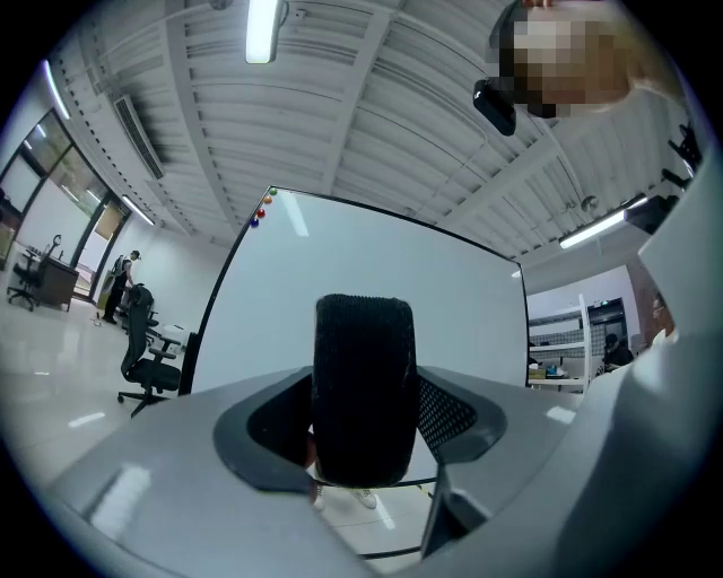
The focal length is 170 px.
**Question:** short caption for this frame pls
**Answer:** Gripper holding a dark block by a whiteboard

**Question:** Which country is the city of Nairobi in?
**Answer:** Nairobi is in Kenya.

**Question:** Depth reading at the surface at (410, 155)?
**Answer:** 139.8 centimetres.

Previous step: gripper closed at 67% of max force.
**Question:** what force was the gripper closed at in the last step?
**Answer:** 67% of max force

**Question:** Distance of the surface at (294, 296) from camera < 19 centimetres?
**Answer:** no

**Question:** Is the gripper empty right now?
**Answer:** No, it's holding a dark block-shaped object.

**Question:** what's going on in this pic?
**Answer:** A gripper holds a dark, fuzzy-looking block in front of a whiteboard in a bright office or workshop, with chairs, shelves and a few people around.

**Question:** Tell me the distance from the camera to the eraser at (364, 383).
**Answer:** Somewhere near 8.9 centimetres.

